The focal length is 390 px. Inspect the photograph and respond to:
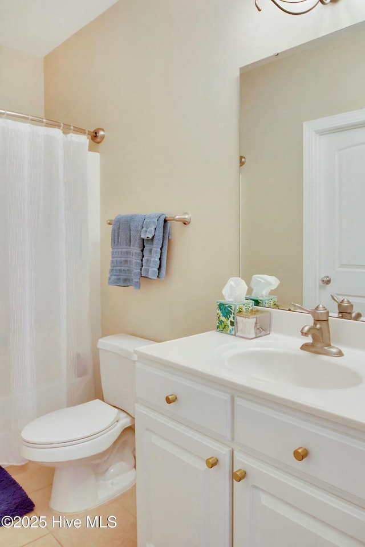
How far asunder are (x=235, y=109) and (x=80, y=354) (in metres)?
1.54

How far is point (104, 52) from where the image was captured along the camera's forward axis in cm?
226

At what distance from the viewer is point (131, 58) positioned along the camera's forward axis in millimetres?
2086

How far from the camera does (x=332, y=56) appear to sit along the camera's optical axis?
52.1 inches

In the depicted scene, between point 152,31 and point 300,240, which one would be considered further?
point 152,31

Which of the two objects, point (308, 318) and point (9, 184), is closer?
point (308, 318)

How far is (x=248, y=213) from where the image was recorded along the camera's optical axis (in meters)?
1.60

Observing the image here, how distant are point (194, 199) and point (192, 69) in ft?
1.94

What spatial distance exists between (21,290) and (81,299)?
0.33 metres

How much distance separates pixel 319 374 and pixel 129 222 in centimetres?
118

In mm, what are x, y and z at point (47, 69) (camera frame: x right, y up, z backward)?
(-949, 1438, -2740)

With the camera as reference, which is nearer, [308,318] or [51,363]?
[308,318]

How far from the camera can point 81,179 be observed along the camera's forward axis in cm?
221

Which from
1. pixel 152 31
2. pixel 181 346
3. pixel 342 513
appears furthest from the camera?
pixel 152 31

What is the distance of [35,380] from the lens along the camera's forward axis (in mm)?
2102

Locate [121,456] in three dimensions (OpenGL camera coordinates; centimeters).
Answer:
(-31, -94, -201)

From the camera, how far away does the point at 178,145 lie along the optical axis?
1.86 metres

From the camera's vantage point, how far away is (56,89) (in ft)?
8.73

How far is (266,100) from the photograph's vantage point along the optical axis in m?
1.52

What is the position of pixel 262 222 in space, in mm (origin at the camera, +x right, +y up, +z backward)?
(318, 204, -1556)

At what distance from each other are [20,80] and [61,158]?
0.99 metres

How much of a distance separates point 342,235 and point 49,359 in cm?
163

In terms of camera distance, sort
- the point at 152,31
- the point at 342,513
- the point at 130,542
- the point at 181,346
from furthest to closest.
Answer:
the point at 152,31 > the point at 130,542 > the point at 181,346 > the point at 342,513
